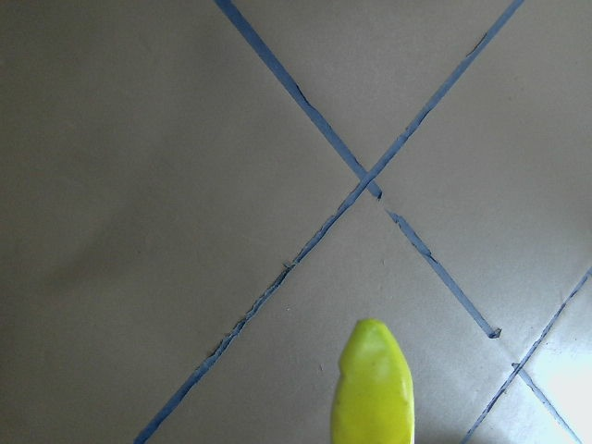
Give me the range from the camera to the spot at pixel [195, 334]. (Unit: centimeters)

Around 36.7cm

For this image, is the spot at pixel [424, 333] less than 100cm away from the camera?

Yes

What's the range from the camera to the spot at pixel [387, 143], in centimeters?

Around 40.7cm

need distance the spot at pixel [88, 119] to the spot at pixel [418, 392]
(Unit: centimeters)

Around 45.6cm

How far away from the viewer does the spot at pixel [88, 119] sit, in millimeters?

Around 292mm

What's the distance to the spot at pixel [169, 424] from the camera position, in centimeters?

Around 37.7cm

